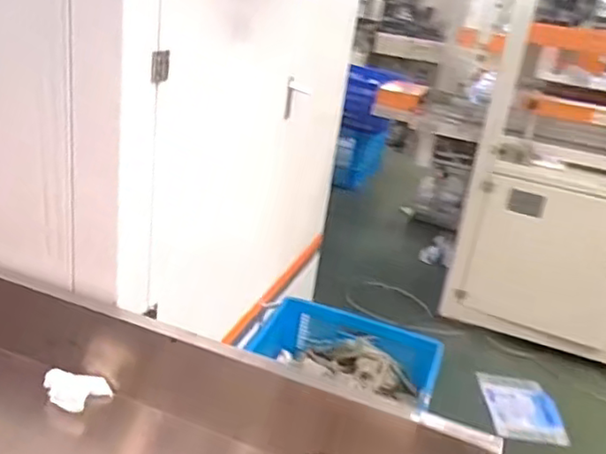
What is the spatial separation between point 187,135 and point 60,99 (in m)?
0.288

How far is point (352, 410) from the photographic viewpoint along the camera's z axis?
117.2 cm

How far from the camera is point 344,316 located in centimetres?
231.6

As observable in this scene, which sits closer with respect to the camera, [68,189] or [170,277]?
[68,189]

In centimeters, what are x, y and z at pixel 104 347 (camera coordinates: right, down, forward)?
(-36.2, 22.0, 115.1)

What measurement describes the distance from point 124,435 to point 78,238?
366 mm

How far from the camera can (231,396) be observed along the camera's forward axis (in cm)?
124.1

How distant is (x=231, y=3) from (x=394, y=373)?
1284mm

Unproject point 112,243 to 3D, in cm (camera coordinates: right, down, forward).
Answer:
(-33.4, 2.9, 110.6)

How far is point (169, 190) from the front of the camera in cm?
124.8

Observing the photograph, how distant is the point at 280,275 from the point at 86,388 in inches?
38.50

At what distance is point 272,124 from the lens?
5.419ft

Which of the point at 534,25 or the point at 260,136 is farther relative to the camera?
the point at 534,25

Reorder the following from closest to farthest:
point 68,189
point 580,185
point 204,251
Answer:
point 68,189, point 204,251, point 580,185

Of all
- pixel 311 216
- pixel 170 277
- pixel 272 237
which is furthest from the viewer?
pixel 311 216

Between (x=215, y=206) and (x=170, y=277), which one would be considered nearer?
(x=170, y=277)

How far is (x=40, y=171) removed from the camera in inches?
42.67

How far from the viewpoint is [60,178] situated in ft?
3.519

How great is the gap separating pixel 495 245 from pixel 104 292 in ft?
6.773

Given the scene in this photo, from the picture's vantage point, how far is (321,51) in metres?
1.781

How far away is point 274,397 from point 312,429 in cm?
9.5

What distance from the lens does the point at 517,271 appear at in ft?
9.213

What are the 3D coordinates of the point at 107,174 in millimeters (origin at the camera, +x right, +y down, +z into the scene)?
(-327, -88, 1053)
